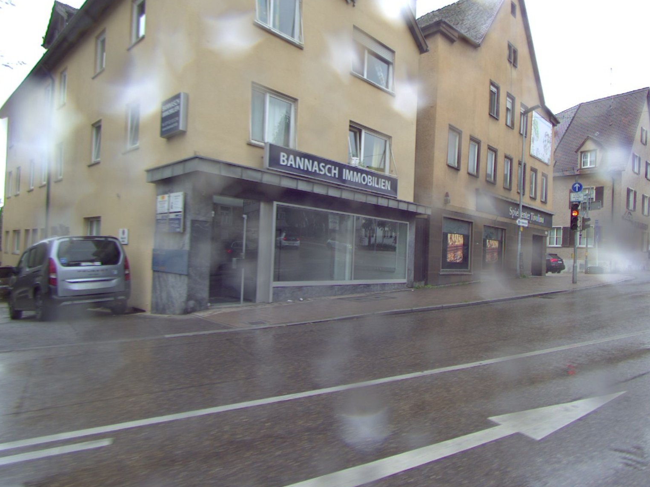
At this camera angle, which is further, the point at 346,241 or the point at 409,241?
the point at 409,241

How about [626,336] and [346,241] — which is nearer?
[626,336]

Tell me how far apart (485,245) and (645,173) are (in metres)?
29.8

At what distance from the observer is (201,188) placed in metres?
9.10

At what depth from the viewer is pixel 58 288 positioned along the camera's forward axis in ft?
29.8

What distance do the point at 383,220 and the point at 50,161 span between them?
1373cm

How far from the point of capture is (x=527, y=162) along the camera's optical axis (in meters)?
22.5

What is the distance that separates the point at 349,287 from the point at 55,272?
290 inches

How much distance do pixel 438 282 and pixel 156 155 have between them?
10620 mm

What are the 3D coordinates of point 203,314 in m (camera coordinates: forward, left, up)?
(8.34, 2.40, -1.37)

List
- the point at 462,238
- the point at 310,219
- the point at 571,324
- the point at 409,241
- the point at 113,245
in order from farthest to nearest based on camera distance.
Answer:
the point at 462,238
the point at 409,241
the point at 310,219
the point at 113,245
the point at 571,324

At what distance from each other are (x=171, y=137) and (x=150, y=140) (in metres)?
1.21

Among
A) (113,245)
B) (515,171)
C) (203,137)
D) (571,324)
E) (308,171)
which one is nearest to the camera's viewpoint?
(571,324)

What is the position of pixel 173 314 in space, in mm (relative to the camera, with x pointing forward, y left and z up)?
(8517, 3046, -1379)

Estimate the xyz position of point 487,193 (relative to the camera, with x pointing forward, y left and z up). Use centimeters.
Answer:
(1908, -746, 218)

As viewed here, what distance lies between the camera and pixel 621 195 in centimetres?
3402

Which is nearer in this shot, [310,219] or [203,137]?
[203,137]

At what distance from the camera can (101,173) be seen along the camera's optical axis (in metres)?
12.9

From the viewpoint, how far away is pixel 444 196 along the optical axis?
16.2m

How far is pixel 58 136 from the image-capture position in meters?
16.7

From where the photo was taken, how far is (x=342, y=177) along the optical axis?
11846 mm

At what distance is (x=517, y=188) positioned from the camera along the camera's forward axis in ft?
68.0

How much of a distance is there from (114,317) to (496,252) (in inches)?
693
